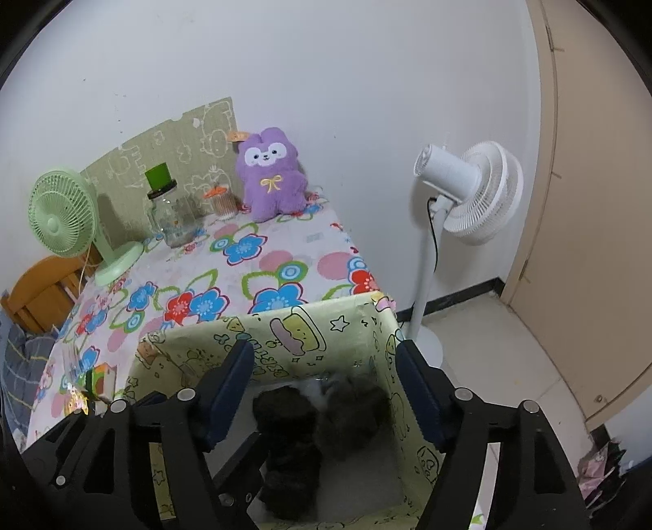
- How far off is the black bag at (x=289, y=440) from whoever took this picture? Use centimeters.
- Looks like 15.0 centimeters.
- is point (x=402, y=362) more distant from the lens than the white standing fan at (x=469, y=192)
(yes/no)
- No
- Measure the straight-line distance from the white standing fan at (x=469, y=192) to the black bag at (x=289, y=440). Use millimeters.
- Best guess: 603 millimeters.
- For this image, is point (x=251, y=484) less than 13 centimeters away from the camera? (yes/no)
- Yes
